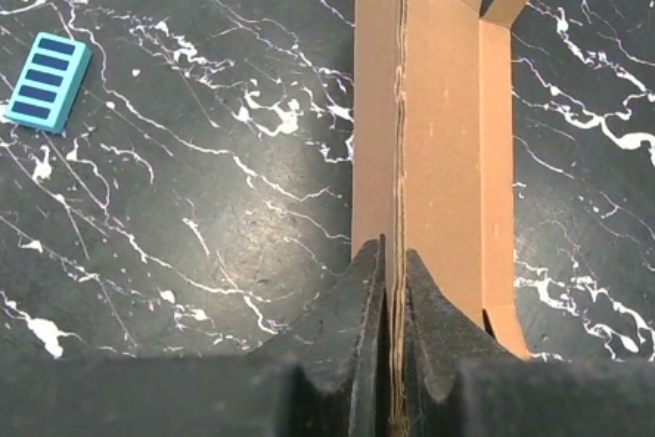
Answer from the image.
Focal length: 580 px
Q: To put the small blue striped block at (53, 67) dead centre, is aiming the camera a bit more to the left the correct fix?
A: Yes.
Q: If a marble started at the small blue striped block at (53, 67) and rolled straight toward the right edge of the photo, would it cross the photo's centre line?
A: Yes.
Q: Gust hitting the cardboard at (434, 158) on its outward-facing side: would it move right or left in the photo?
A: Left.
